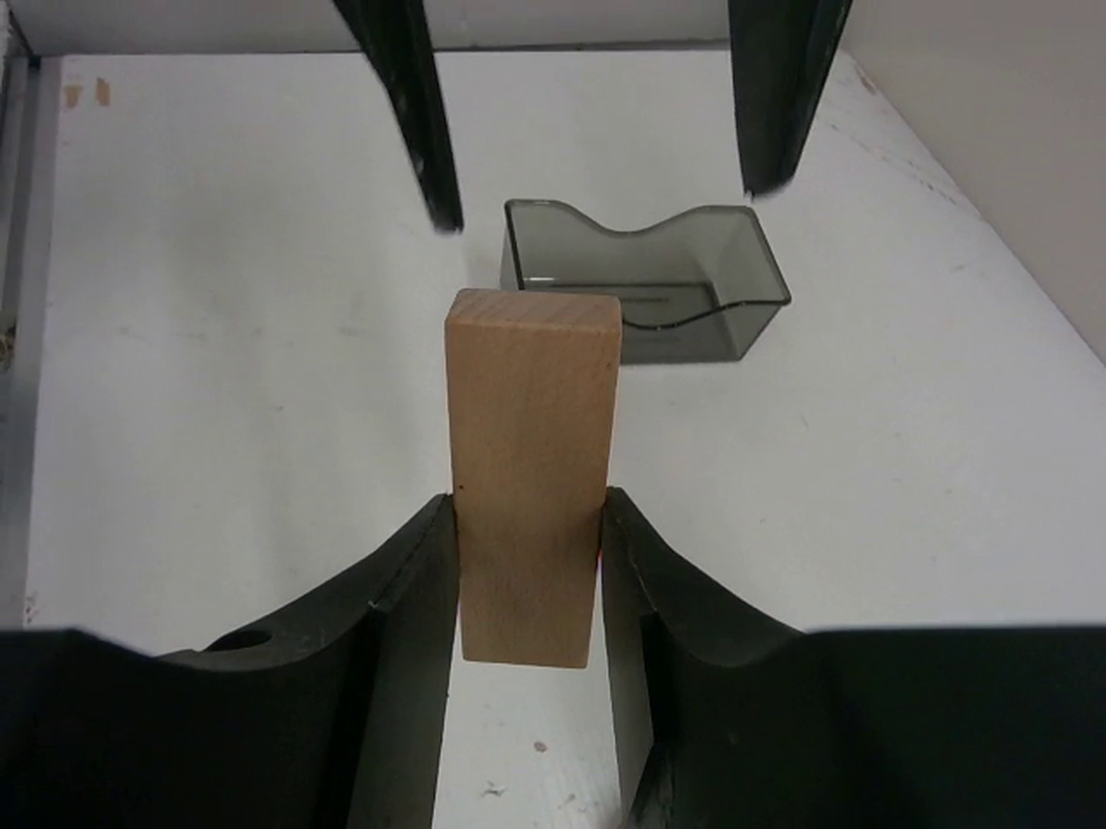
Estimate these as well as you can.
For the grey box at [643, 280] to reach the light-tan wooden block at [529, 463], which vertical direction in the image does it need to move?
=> down
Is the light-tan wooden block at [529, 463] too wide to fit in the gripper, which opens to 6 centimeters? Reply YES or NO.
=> NO
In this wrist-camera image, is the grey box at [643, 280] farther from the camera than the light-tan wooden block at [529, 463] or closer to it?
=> farther
